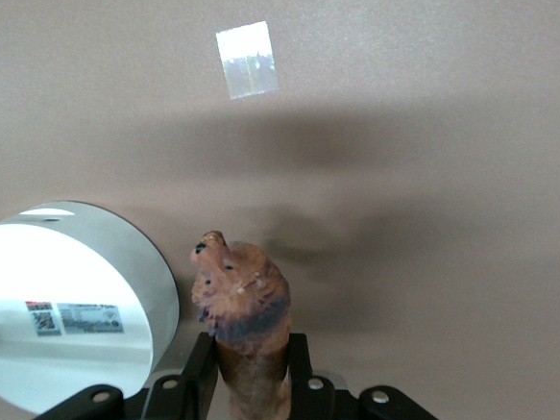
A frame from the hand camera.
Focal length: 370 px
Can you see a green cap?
No.

How far away from the viewer does the reddish-brown lion statue sit, in cm? No need to be exact. Say it as you would aloud. Write None for anything that's not in the picture.
Fourteen centimetres.

does the surface at (552, 105) sit further than 30 centimetres away from the lens
No.

